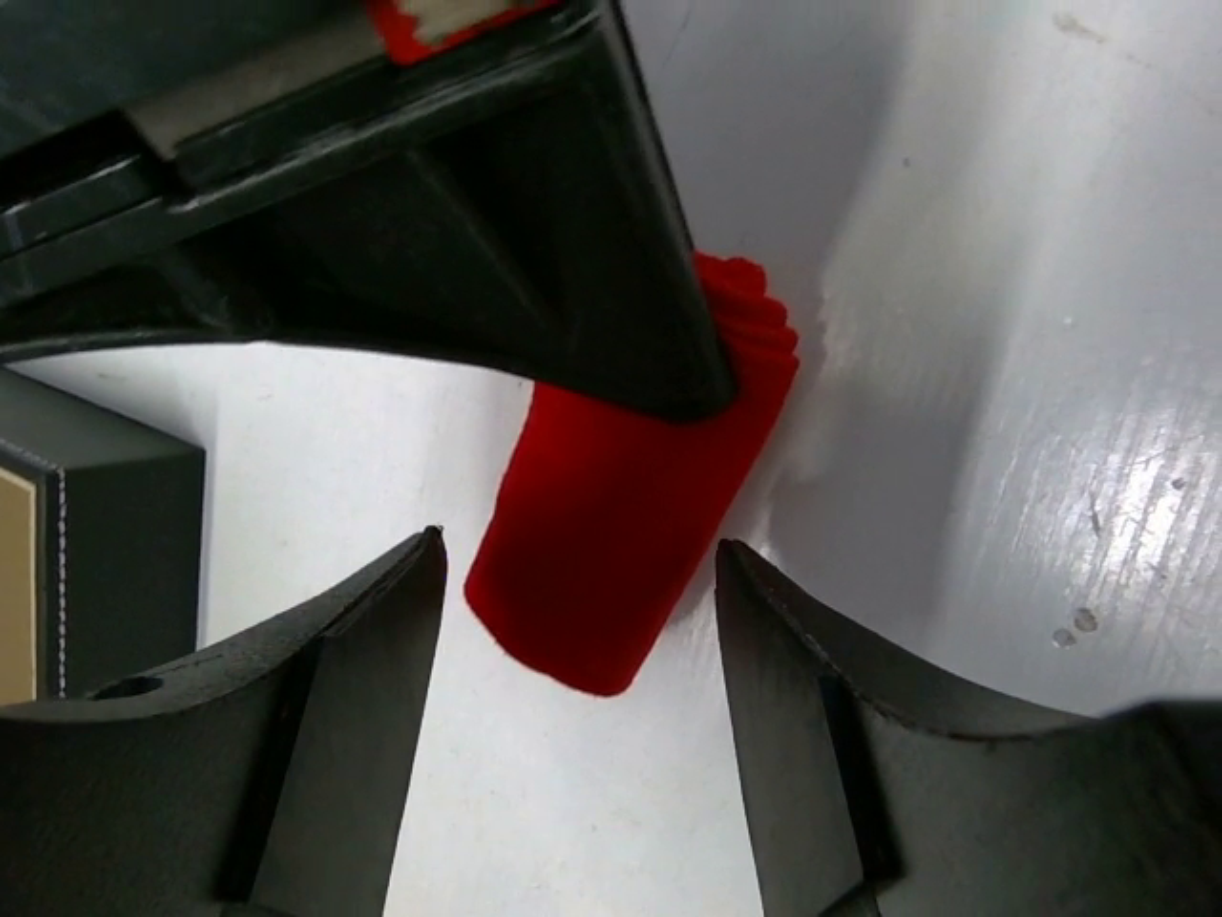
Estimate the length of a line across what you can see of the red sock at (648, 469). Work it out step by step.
True size ≈ 4.5 cm
Edges: (531, 406), (726, 511)
Size in the image = √((726 - 531)² + (511 - 406)²) = 221 px
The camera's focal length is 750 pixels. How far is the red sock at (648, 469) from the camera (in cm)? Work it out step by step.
Distance = focal length · true size / size in the image = 750 · 4.5 / 221 = 15.3 cm
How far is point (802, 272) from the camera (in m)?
0.154
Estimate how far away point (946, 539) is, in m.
0.150
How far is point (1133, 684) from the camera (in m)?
0.140
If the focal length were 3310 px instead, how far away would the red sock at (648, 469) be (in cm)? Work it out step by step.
Distance = focal length · true size / size in the image = 3310 · 4.5 / 221 = 67.4 cm
